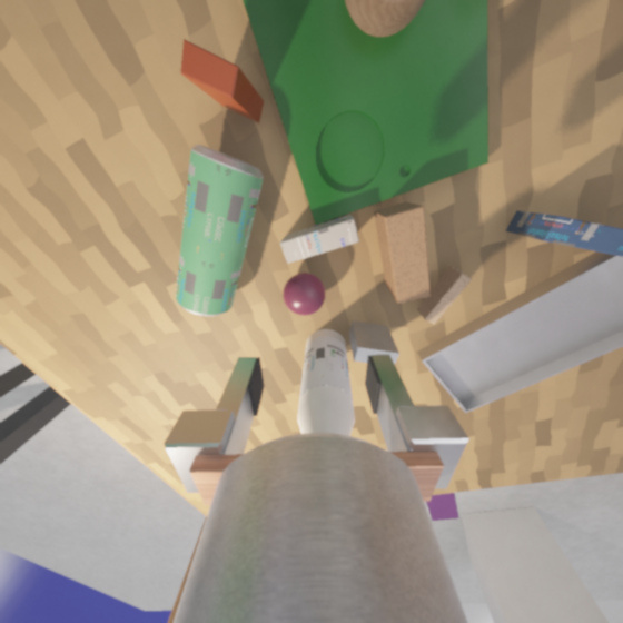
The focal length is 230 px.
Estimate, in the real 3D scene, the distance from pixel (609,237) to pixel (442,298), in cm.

11.7

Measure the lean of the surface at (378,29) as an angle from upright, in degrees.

0

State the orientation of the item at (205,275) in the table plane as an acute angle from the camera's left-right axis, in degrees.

69

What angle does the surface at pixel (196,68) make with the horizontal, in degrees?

0

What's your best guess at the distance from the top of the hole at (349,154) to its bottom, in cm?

0.4

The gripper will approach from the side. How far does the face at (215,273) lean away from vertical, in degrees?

62

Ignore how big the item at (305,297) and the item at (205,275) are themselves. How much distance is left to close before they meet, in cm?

4.4

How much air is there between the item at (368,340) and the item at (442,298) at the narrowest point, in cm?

3.6

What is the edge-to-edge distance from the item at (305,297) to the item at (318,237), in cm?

1.6

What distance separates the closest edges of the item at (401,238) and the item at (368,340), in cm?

4.8

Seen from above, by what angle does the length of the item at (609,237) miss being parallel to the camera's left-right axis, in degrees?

10

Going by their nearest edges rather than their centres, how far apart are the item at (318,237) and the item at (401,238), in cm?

2.0

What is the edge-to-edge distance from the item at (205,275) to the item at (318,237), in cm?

2.8

